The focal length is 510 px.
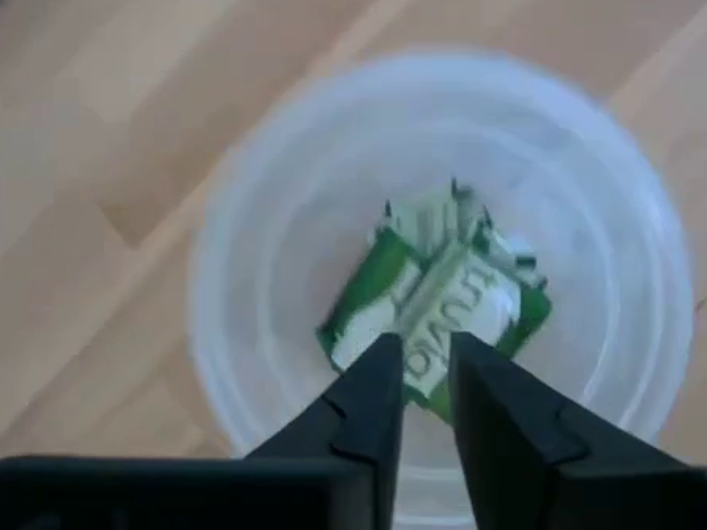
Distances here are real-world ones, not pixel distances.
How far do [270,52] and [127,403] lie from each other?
0.157 metres

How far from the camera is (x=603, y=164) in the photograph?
107mm

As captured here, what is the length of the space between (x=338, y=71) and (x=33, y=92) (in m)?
0.143

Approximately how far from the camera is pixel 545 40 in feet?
0.629

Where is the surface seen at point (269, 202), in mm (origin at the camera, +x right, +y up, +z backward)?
(-20, 15, -124)

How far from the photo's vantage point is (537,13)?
0.634 feet

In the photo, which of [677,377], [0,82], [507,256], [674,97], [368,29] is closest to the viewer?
[677,377]

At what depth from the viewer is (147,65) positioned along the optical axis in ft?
0.736

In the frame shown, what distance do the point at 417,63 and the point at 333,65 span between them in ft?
0.333

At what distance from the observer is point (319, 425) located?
0.216 feet

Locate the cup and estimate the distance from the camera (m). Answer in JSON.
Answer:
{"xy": [278, 237], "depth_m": 0.134}

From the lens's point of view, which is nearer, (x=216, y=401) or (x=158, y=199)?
(x=216, y=401)

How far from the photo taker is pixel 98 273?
21.9 centimetres

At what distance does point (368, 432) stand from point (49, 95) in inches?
9.46

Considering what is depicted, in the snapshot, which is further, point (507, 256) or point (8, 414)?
point (8, 414)

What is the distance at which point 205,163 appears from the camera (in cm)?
21.4

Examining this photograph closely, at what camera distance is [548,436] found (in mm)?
63

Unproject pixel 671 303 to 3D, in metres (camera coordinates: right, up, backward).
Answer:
(0.064, -0.008, -0.101)
